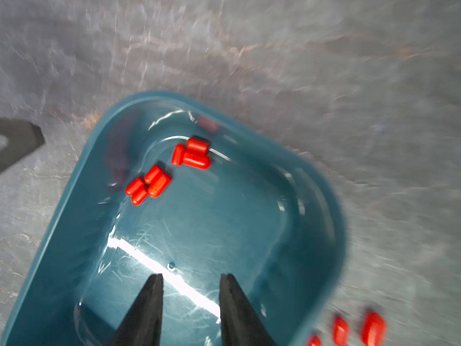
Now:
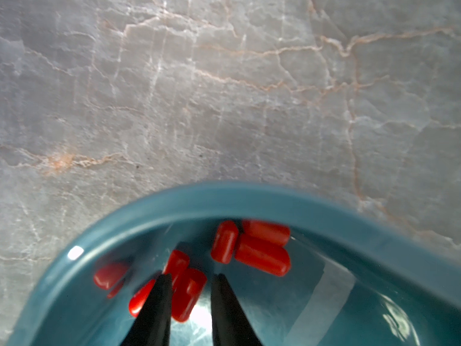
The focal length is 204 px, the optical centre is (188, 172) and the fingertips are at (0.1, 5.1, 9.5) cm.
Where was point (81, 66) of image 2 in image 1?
[106, 68]
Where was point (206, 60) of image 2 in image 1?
[170, 62]
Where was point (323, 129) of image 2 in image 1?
[229, 94]
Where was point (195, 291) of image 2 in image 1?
[164, 185]
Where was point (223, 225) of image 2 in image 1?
[176, 146]
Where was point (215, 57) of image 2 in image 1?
[175, 60]
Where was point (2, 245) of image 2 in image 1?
[59, 169]
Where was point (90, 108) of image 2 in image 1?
[110, 90]
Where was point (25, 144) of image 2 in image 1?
[75, 111]
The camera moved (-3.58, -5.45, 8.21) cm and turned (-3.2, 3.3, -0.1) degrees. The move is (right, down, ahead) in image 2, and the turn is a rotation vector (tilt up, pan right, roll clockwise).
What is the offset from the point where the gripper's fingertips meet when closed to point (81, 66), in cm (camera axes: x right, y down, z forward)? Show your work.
Match in image 1: (106, 68)
Lens distortion: small, but non-square pixels can throw off triangulation
Depth ≈ 10.5 cm
Right of the camera ≈ -5.5 cm
Down from the camera ≈ -5.1 cm
Offset = (right, down, depth) - fingertips = (-5.5, -5.1, 10.5) - (0.1, 5.1, 9.5) = (-5.6, -10.2, 1.0) cm
Is that point where the fingertips would close? no
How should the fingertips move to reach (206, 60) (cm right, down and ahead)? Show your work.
Match in image 1: (170, 62)
Lens distortion: small
Corrected for the turn = (170, 62) rotated by (3.2, -3.3, 0.1) degrees = (158, 46)
Disparity in x = 158 - 206 = -48 px
Pixels from centre = 158 - 188 = -30 px
Depth = (focal length * move right - pixels from centre * move ahead) / disparity = (204 * (-3.58) - (-30) * 8.21) / (-48) = (-730.32 - (-246.3)) / (-48) = -484.02 / (-48) = 10.1 cm
Right of the camera ≈ 0.9 cm
Down from the camera ≈ -5.2 cm
Offset = (right, down, depth) - fingertips = (0.9, -5.2, 10.1) - (0.1, 5.1, 9.5) = (0.8, -10.3, 0.6) cm
Is that point where the fingertips would close? no
